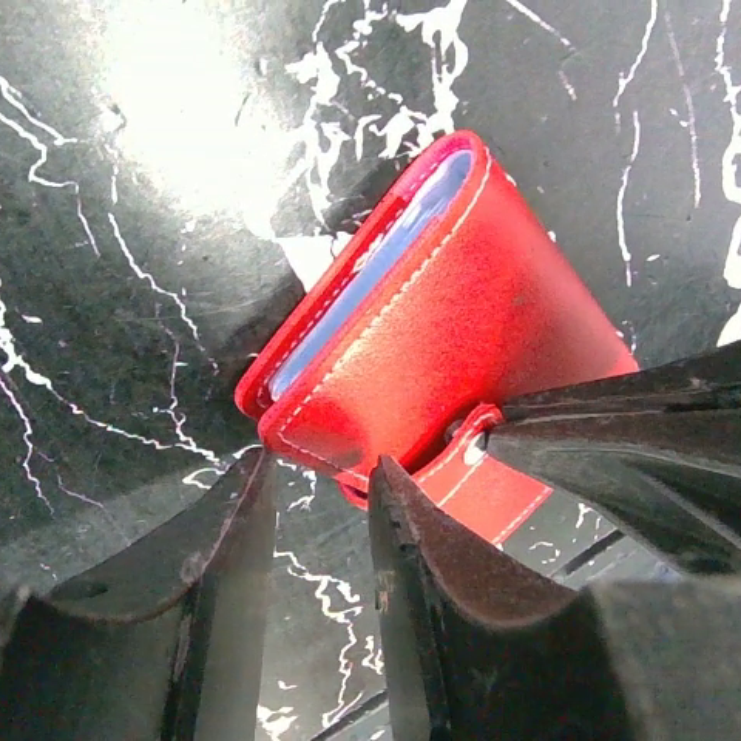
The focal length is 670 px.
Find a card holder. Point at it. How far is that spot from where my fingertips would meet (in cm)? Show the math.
Where the fingertips would meet: pixel (318, 456), depth ~ 14.9 cm
Card holder: pixel (448, 320), depth ~ 14.2 cm
Ahead = object depth - fingertip depth = 14.2 - 14.9 = -0.7 cm
Right of the fingertips ~ 2.8 cm
Down from the fingertips ~ -3.0 cm
Straight-line distance = sqrt(ahead**2 + right**2 + down**2) = sqrt((-0.7)**2 + 2.8**2 + (-3.0)**2) = 4.2 cm
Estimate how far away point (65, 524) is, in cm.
14.6
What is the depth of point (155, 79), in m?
0.11
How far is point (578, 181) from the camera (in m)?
0.17
